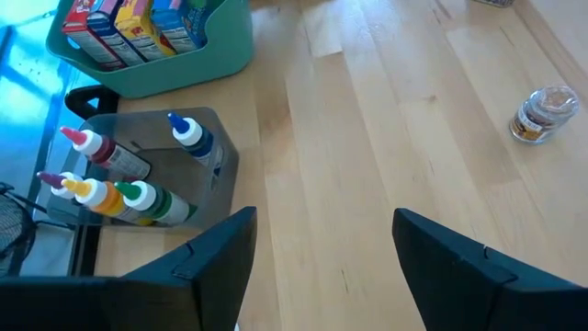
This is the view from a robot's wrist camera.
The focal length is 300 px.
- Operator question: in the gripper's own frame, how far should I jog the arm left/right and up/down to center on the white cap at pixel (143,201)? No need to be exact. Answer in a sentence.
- It's 16 centimetres to the left and 8 centimetres down.
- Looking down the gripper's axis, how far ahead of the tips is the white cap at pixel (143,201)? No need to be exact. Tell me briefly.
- 17 centimetres along the approach axis.
